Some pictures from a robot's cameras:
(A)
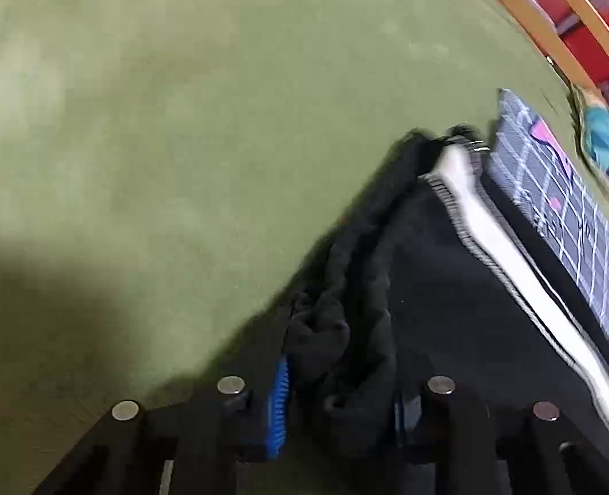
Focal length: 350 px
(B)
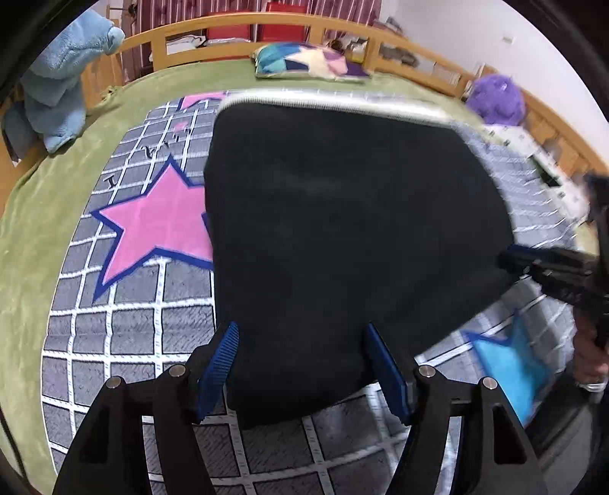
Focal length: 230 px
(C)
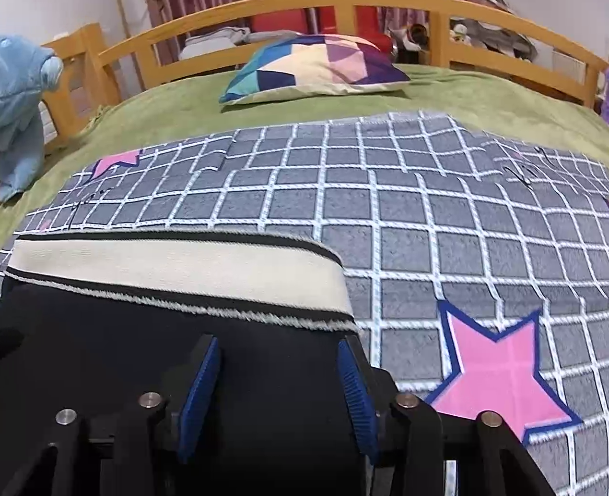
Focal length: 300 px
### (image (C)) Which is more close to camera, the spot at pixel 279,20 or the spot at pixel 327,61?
the spot at pixel 327,61

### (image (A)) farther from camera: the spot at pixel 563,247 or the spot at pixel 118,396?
the spot at pixel 563,247

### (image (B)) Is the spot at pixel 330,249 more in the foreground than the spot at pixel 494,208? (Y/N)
Y

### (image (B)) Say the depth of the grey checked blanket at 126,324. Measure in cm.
~12.4 centimeters

